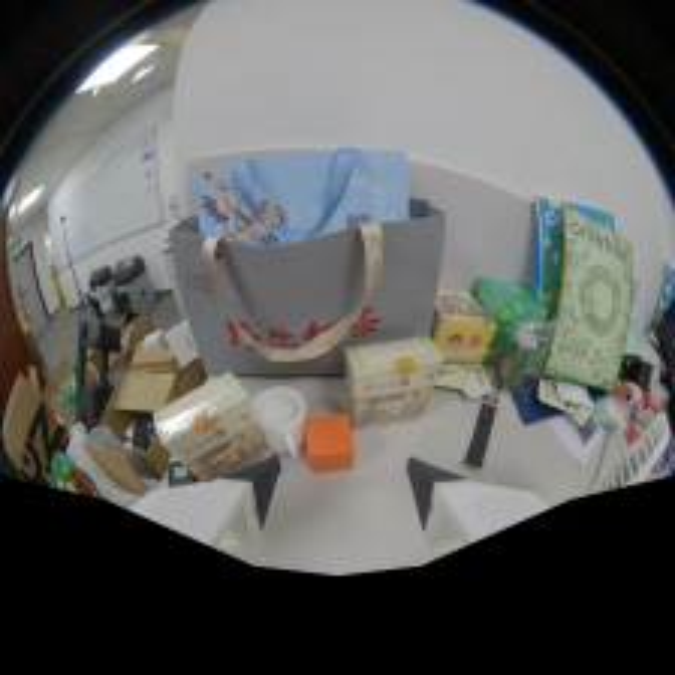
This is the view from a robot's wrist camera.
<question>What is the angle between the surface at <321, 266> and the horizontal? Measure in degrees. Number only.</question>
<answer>77</answer>
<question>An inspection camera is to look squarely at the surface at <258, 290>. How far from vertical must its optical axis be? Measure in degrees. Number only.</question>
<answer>80</answer>
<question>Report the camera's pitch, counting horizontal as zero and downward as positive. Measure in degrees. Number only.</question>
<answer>36</answer>
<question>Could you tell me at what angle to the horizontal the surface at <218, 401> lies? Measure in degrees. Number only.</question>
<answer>4</answer>
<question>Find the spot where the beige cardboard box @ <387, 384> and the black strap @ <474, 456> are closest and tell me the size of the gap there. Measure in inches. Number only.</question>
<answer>3</answer>
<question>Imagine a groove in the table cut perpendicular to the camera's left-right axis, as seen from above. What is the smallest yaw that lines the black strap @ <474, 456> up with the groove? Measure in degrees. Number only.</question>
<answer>37</answer>
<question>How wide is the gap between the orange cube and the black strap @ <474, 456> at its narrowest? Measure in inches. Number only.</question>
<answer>5</answer>
